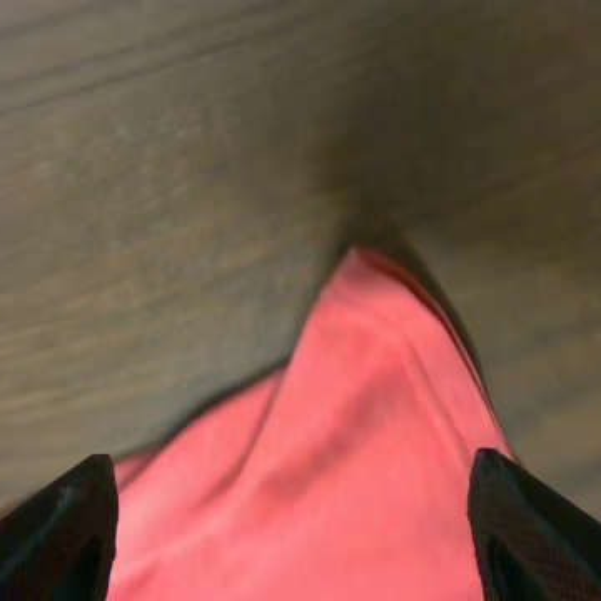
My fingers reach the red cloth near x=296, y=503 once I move 0.2 centimetres to the right, 7.4 centimetres down and 7.2 centimetres forward.
